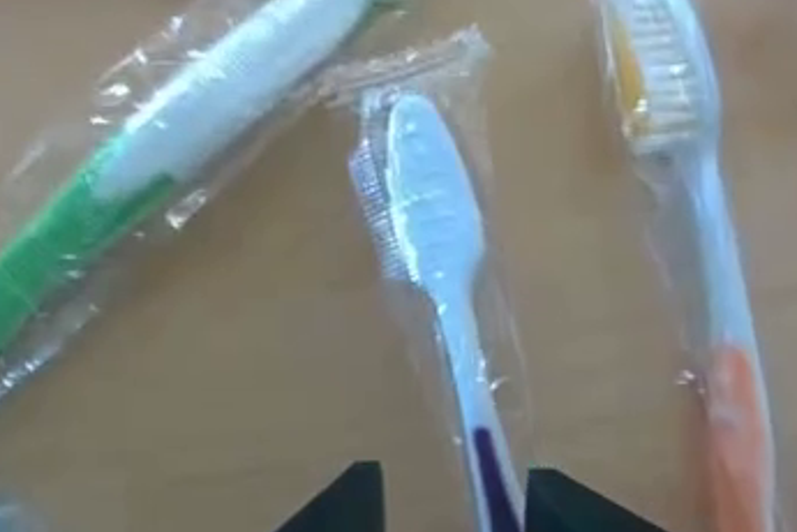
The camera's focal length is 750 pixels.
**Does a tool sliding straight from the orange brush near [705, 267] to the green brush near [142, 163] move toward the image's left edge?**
yes

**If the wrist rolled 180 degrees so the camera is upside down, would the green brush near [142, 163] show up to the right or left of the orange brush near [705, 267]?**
right

